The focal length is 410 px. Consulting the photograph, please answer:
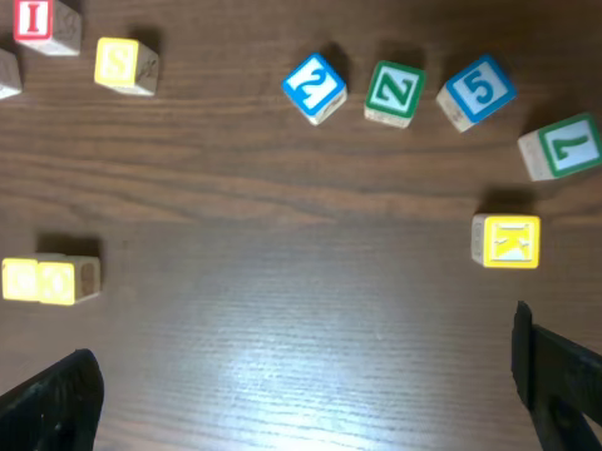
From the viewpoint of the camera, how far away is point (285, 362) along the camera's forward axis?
0.971ft

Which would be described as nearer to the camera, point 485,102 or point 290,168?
point 485,102

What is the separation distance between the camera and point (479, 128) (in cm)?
26.6

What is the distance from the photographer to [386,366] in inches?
11.21

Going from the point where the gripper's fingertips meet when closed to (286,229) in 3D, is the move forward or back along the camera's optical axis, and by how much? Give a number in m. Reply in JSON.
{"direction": "forward", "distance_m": 0.195}

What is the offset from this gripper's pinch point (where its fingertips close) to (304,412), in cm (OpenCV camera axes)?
(0.4, 10.2, 20.1)

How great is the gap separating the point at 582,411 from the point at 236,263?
24.4 centimetres

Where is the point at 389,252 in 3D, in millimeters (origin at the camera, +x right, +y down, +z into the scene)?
(60, 18, 280)

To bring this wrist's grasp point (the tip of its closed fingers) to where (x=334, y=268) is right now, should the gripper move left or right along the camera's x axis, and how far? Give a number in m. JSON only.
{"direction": "right", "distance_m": 0.025}

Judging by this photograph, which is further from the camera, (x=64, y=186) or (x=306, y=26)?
(x=64, y=186)

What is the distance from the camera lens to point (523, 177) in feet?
0.865

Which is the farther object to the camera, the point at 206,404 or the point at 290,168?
the point at 206,404

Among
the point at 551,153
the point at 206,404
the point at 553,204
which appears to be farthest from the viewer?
the point at 206,404

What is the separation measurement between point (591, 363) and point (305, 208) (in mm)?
223

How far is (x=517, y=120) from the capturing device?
0.262 m

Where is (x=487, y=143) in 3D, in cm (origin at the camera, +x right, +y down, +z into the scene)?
(12.1, -5.4, 26.6)

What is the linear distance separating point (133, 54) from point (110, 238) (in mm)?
137

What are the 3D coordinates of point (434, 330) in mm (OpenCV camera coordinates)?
(91, 71, 278)

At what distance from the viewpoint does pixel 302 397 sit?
11.63 inches

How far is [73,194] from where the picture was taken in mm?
314

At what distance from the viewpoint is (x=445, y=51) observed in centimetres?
26.6

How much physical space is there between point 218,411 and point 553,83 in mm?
325

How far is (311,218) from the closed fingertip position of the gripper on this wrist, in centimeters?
19.6

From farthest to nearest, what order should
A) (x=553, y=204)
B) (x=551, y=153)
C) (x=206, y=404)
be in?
(x=206, y=404) > (x=553, y=204) > (x=551, y=153)

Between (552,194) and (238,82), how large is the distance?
224 mm

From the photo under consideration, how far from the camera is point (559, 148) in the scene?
232 millimetres

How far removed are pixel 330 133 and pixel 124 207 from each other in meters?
0.165
